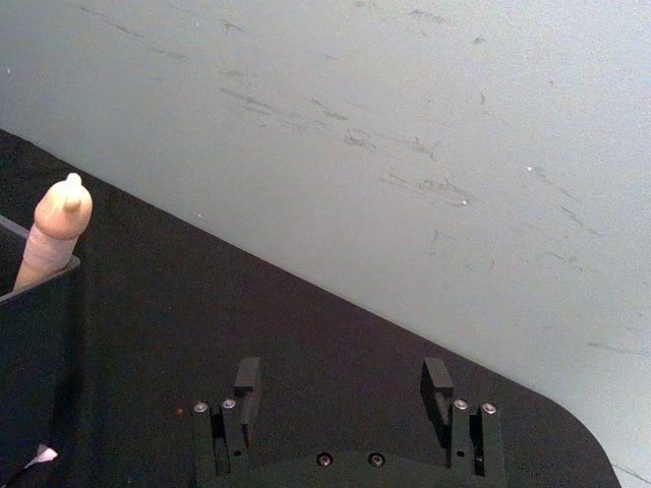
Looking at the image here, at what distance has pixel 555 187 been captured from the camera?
1.162 feet

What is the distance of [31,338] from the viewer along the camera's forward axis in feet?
0.517

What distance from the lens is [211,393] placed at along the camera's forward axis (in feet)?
0.966

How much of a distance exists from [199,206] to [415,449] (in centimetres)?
33.8

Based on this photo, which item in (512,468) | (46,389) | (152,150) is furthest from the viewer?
(152,150)

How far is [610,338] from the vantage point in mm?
387

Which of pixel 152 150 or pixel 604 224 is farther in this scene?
pixel 152 150

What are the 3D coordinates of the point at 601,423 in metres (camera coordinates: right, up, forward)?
(0.294, -0.190, 0.419)

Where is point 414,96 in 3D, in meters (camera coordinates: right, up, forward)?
(0.083, 0.134, 0.362)

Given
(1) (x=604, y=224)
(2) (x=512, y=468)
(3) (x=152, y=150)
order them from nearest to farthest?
1. (2) (x=512, y=468)
2. (1) (x=604, y=224)
3. (3) (x=152, y=150)

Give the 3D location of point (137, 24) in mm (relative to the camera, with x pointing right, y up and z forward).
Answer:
(-193, 229, 414)

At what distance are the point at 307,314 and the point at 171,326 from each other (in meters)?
0.129

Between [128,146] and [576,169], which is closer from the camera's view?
[576,169]

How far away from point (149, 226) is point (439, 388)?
373mm

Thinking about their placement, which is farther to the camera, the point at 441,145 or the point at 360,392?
the point at 441,145

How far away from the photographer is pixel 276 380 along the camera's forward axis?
32.1cm

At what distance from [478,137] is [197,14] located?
0.297 metres

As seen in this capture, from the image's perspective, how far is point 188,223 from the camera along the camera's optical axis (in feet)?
1.507

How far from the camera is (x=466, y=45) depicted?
336 millimetres

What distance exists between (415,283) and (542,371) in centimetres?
16.4

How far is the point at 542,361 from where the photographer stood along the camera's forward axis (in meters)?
0.415

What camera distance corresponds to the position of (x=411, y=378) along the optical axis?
14.60 inches

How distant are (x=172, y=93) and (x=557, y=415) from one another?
51.8 centimetres
